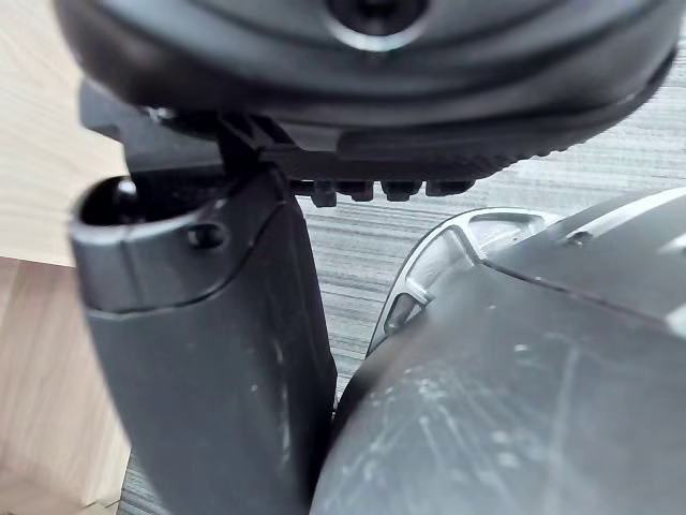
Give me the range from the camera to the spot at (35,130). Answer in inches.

Around 13.9in.

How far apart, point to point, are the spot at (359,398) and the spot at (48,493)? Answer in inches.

Best guess: 28.8in.

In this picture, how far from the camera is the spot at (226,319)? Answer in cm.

Approximately 5.0cm.

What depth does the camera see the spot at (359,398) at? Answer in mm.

Roughly 70mm.

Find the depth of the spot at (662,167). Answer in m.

Looks like 0.460m.

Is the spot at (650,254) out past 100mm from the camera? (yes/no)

no

